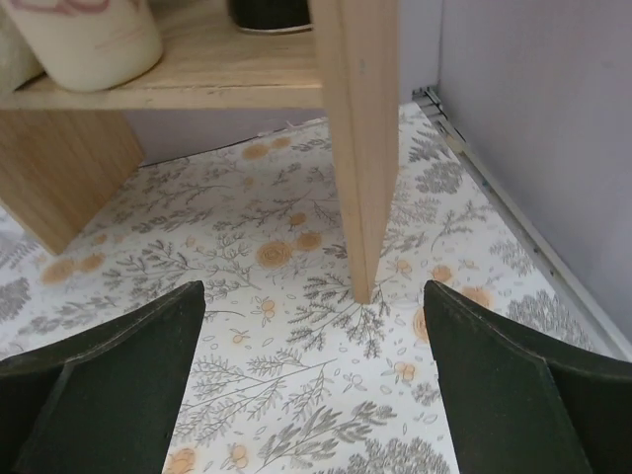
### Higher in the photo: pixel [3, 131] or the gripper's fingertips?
Pixel [3, 131] is higher in the photo.

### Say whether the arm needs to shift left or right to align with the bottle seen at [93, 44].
Left, no doubt.

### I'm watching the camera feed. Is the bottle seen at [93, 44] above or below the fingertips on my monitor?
The bottle seen at [93, 44] appears above the fingertips in the image.

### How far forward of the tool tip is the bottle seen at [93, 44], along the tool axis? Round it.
Around 15 cm forward.

